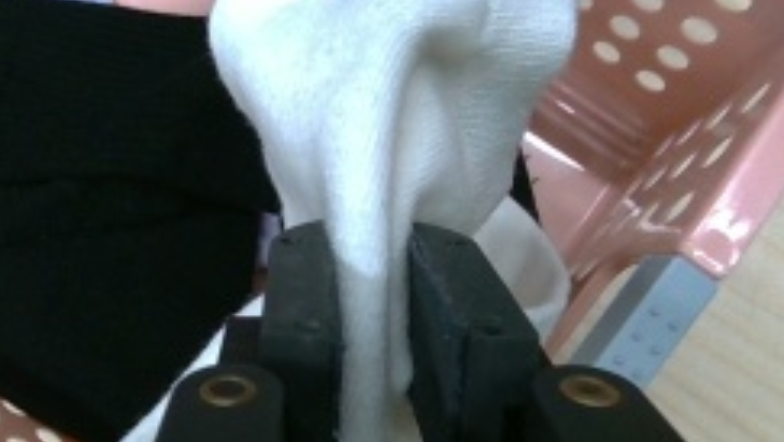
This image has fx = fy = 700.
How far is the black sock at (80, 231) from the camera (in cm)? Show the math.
Real span ≈ 13.6 cm
Edges: (22, 412), (151, 12)
Span in pixels = √((151 − 22)² + (412 − 12)²) = 420 px
Depth = focal length × real span / span in pixels = 700 × 13.6 / 420 = 22.7 cm
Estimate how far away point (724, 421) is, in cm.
20.9
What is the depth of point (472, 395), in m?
0.075
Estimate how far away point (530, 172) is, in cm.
22.4
